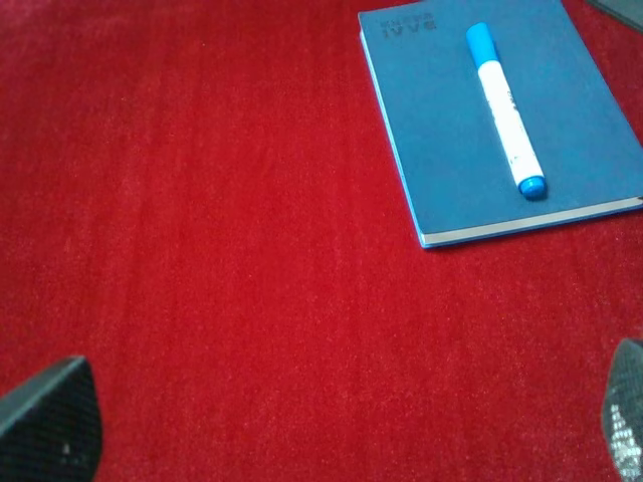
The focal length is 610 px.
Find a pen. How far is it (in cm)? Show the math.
Pixel: (520, 156)
Edge pixels: (493, 116), (516, 107)
Size in pixels = √((516 - 493)² + (116 - 107)²) = 25 px
Real size ≈ 1.6 cm
Depth = focal length · real size / size in pixels = 610 · 1.6 / 25 = 39.0 cm
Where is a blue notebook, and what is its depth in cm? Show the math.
Pixel: (463, 196)
Edge pixels: (388, 132), (609, 89)
Size in pixels = √((609 - 388)² + (132 - 89)²) = 225 px
Real size ≈ 15.4 cm
Depth = focal length · real size / size in pixels = 610 · 15.4 / 225 = 41.8 cm
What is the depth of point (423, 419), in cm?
33.5
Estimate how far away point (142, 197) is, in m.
0.420
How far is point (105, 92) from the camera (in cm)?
47.0
